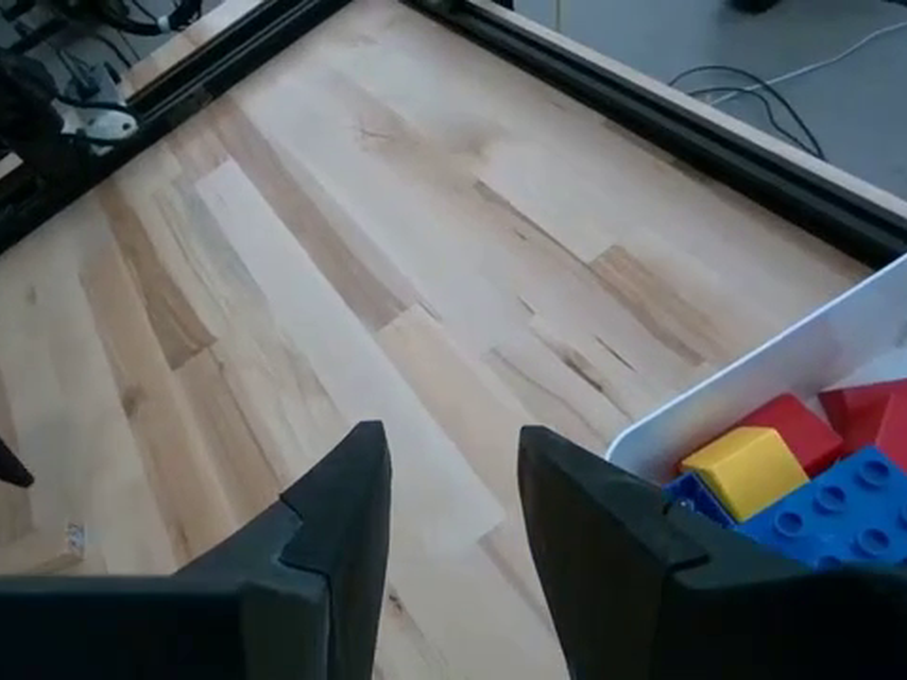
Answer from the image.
Going to the blue block at 862,516 and then back again, does the gripper move leftward first, in the camera's view?
no
If the gripper's shell got scuffed by the blue block at 862,516, which side, right or left in the camera's view, would the scuff most likely be on?
right
Would pushing the yellow block at 749,465 toward the gripper mean moving it rightward in the camera's view?
no
